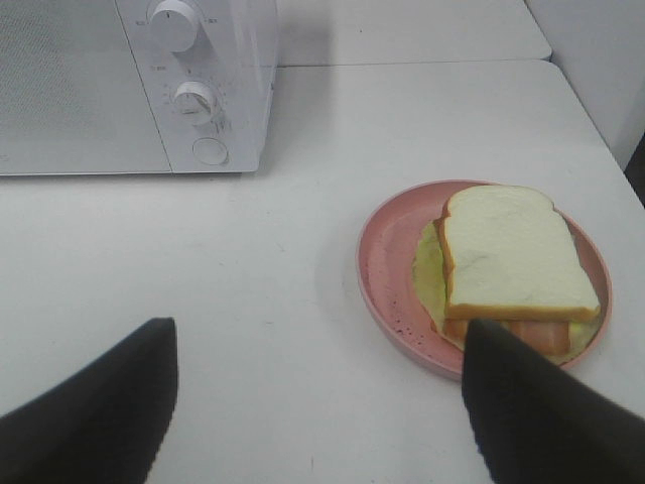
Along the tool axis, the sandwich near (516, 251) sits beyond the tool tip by 26.6 cm.
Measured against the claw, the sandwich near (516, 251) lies right.
